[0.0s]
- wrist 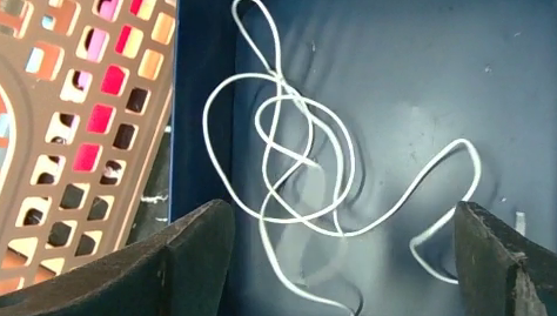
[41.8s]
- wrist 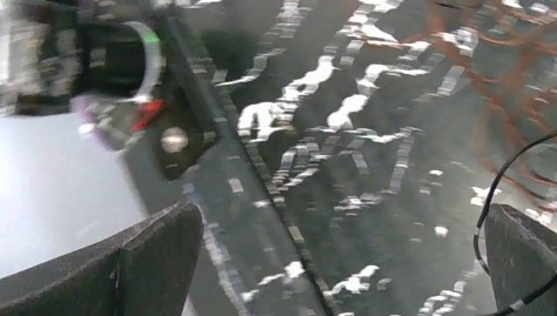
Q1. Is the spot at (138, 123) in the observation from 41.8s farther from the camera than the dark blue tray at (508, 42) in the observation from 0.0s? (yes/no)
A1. yes

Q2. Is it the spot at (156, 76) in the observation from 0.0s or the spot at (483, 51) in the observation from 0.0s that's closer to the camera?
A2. spot at (483, 51) in the observation from 0.0s

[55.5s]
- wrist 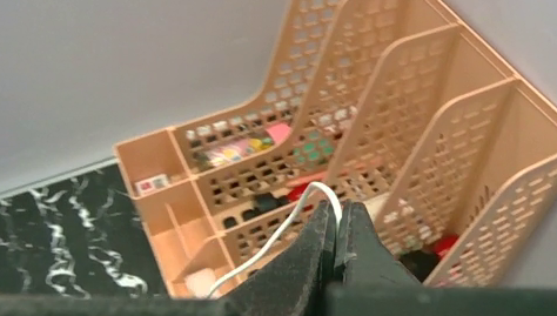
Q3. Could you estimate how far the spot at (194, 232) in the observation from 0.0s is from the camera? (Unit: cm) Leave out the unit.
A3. 12.2

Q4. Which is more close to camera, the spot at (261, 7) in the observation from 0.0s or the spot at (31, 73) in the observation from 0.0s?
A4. spot at (31, 73) in the observation from 0.0s

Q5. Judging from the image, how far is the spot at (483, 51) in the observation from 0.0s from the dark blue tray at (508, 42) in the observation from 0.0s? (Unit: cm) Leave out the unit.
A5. 1.2

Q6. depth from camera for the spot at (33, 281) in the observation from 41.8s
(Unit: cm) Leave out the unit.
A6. 9.5

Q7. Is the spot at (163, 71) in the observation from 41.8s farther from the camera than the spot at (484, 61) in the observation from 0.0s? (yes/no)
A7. yes

